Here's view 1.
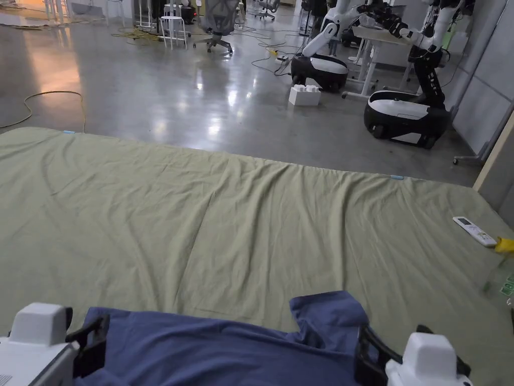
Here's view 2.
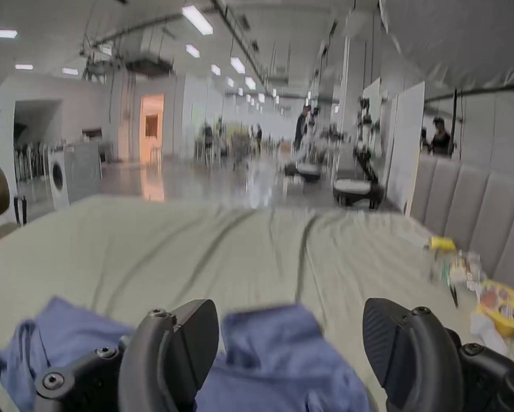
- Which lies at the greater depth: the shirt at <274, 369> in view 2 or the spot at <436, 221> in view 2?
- the spot at <436, 221> in view 2
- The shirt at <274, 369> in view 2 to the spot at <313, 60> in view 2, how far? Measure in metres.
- 8.51m
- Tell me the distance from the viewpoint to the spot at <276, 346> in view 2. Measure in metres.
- 0.31m
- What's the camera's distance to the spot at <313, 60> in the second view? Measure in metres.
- 6.42m
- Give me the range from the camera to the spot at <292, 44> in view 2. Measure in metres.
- 6.06m
